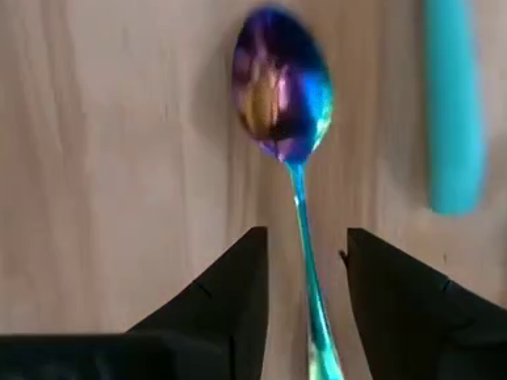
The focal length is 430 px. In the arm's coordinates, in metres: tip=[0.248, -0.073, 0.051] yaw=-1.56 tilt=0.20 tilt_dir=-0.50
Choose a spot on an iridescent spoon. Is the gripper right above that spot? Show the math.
Iridescent spoon: at (284, 104)
Spot straight below the gripper: (283, 186)
Error right in the picture ≈ -0.003 m
Error up in the picture ≈ 0.034 m
Picture right, in the arm's axes = (cos(yaw), sin(yaw)) = (cos(-1.56), sin(-1.56)) = (0.011, -1.000)
Picture up, in the arm's axes = (-sin(yaw), cos(yaw)) = (1.000, 0.011)
Move = error right × picture right + error up × picture up = -0.003 × (0.011, -1.000) + 0.034 × (1.000, 0.011) = (0.034, 0.003) m
Goal = tip + move = (0.248, -0.073) + (0.034, 0.003) = (0.282, -0.070) m
Distance to move = √(0.034² + 0.003²) = 0.034 m
Lined up (within 0.02 m)? 0.034 ≥ 0.02, so no
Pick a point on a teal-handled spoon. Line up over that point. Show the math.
Teal-handled spoon: at (451, 78)
Spot straight below the gripper: (283, 186)
Error right in the picture ≈ 0.062 m
Error up in the picture ≈ 0.042 m
Picture right, in the arm's axes = (cos(yaw), sin(yaw)) = (cos(-1.56), sin(-1.56)) = (0.011, -1.000)
Picture up, in the arm's axes = (-sin(yaw), cos(yaw)) = (1.000, 0.011)
Move = error right × picture right + error up × picture up = 0.062 × (0.011, -1.000) + 0.042 × (1.000, 0.011) = (0.043, -0.062) m
Goal = tip + move = (0.248, -0.073) + (0.043, -0.062) = (0.291, -0.135) m
Distance to move = √(0.043² + (-0.062)²) = 0.075 m
Lined up to begin with (within 0.02 m)? 0.075 ≥ 0.02, so no
